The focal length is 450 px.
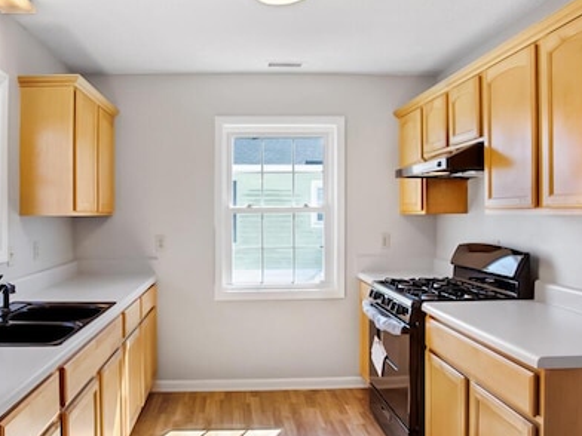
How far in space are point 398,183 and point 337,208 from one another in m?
0.52

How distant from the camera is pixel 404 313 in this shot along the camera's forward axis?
8.50 feet

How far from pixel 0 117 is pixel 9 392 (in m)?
1.64

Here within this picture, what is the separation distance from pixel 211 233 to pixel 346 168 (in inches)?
46.6

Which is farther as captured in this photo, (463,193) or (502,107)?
(463,193)

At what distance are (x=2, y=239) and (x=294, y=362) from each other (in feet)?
7.52

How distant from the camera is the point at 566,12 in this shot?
74.2 inches

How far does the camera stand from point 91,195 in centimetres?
276

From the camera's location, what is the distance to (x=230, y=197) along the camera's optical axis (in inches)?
141

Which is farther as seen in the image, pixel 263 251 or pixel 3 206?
pixel 263 251

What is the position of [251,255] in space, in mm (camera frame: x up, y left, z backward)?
(-305, 331, -3655)

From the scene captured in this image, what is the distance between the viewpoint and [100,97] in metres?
2.89

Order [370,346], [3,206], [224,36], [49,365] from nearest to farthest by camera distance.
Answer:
1. [49,365]
2. [3,206]
3. [224,36]
4. [370,346]

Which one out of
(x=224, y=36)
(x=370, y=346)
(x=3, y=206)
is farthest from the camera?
(x=370, y=346)

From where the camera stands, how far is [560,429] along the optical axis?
63.9 inches

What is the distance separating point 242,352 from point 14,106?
235cm

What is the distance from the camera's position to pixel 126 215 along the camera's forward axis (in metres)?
3.41

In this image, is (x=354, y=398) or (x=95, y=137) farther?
(x=354, y=398)

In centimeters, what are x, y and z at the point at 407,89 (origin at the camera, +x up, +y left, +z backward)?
(103, -91, -371)

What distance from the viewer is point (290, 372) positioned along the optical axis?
141 inches

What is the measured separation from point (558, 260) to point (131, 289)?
235 centimetres

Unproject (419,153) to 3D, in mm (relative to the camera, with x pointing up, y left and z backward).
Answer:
(457, -885, -3285)

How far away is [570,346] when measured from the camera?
1.72 m
